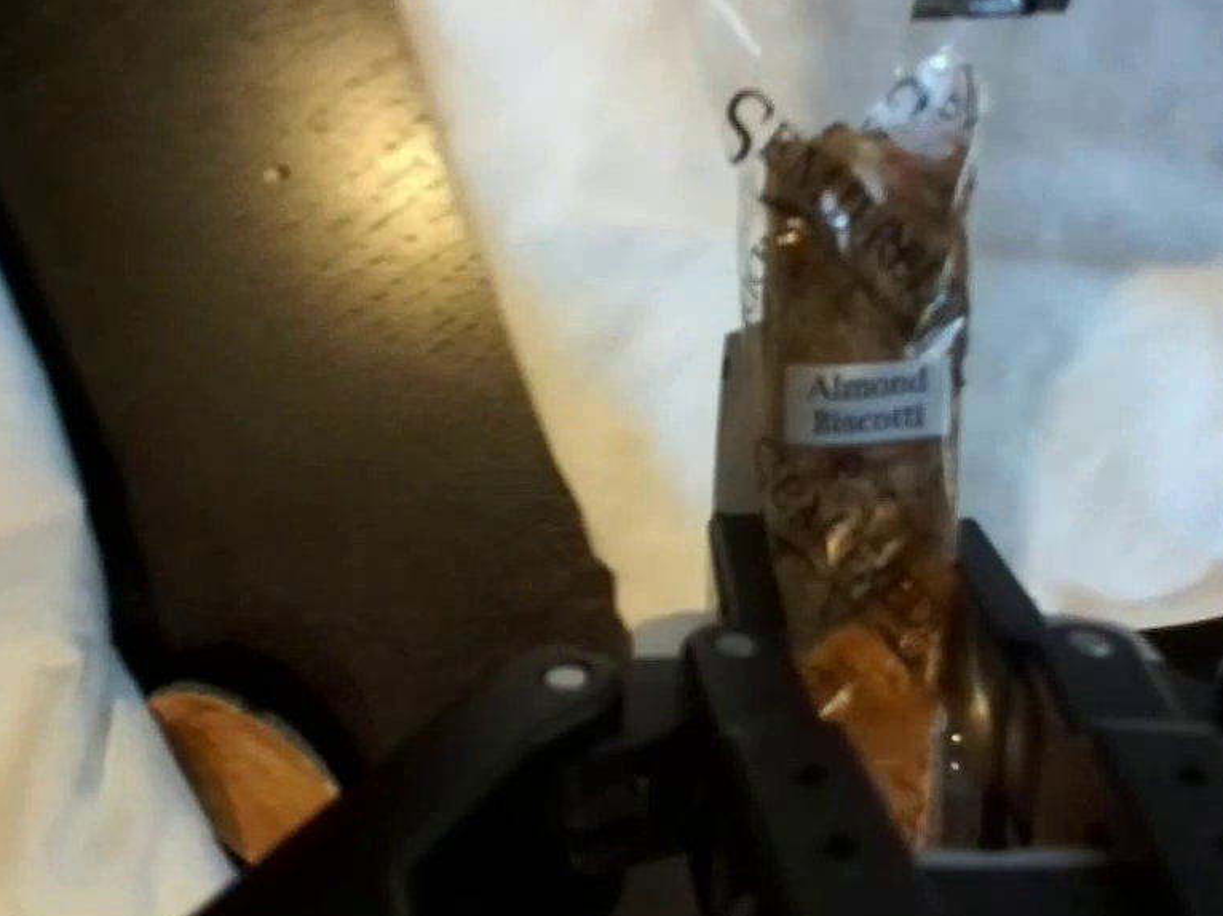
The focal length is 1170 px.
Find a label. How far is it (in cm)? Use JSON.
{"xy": [864, 404], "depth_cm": 14.7}
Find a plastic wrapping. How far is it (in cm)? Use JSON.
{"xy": [835, 53], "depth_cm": 19.6}
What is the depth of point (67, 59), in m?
0.224
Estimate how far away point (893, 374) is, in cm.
14.6
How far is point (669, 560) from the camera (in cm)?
23.9
